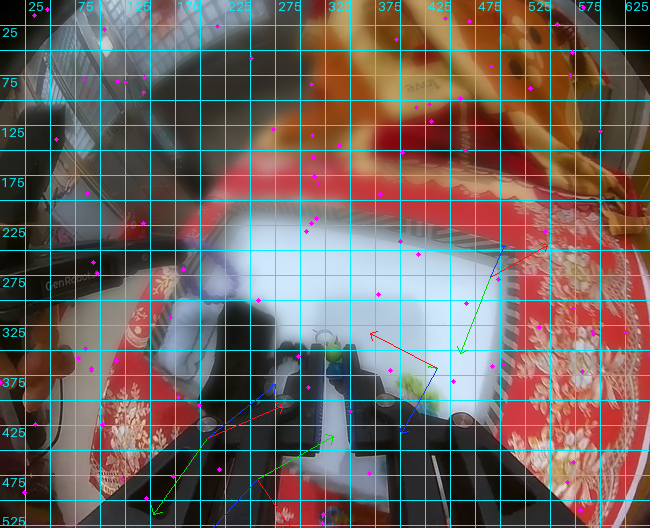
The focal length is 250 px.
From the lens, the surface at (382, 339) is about 20.5 centimetres away.
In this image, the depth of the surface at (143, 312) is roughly 28.8 centimetres.
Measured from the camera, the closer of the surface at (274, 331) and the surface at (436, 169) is the surface at (274, 331).
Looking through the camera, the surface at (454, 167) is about 28.6 centimetres away.
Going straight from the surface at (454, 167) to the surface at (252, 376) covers 35.0 centimetres.
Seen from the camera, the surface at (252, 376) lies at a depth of 18.8 centimetres.
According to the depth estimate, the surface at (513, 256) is 17.2 centimetres from the camera.
